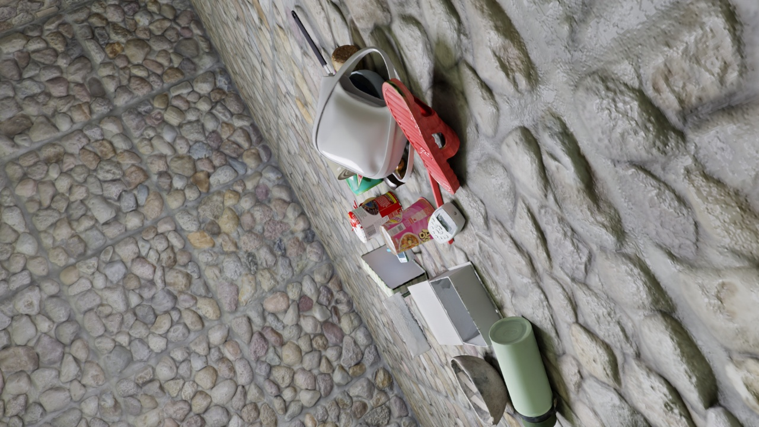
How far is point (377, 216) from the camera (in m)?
1.308
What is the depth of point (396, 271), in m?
1.456
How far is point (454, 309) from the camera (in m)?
1.178
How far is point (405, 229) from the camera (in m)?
1.103
